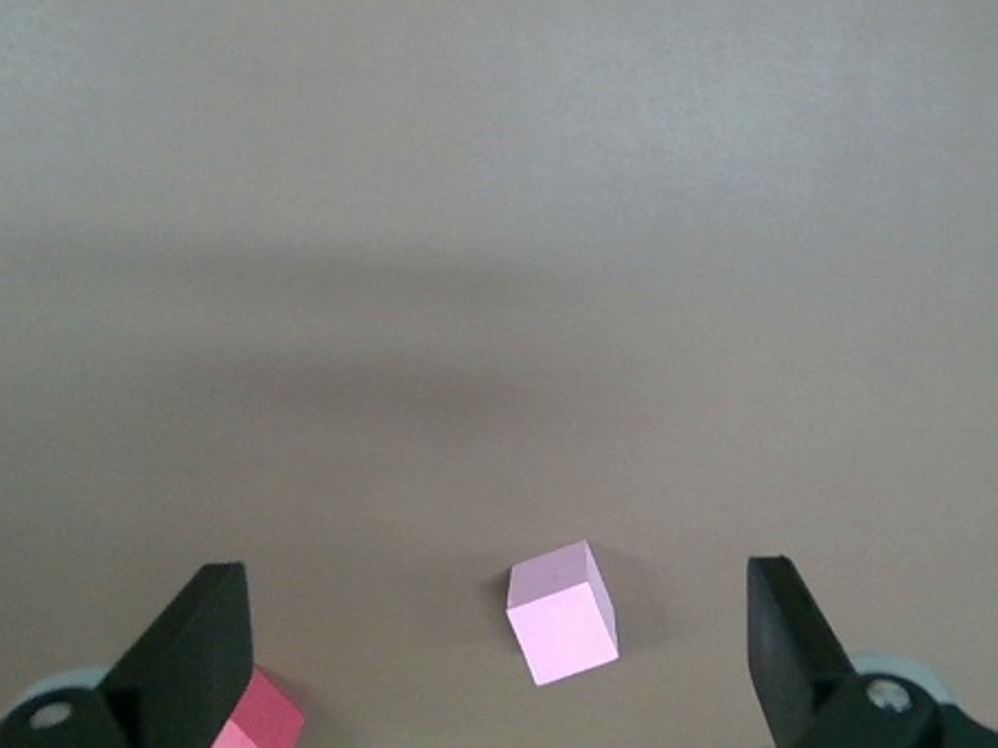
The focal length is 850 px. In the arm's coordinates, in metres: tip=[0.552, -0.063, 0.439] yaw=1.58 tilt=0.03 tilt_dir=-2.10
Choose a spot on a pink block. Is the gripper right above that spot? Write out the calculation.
Pink block: pixel (559, 598)
Going straight down, the gripper lands at: (550, 282)
Gap right in the picture ≈ 0.004 m
Gap up in the picture ≈ -0.206 m
Picture right, in the arm's axes = (cos(yaw), sin(yaw)) = (cos(1.58), sin(1.58)) = (-0.009, 1.000)
Picture up, in the arm's axes = (-sin(yaw), cos(yaw)) = (-1.000, -0.009)
Move = gap right × picture right + gap up × picture up = 0.004 × (-0.009, 1.000) + (-0.206) × (-1.000, -0.009) = (0.206, 0.006) m
Target = tip + move = (0.552, -0.063) + (0.206, 0.006) = (0.758, -0.057) m
Length of the move = √(0.206² + 0.006²) = 0.206 m
Lined up (within 0.02 m)? 0.206 ≥ 0.02, so no
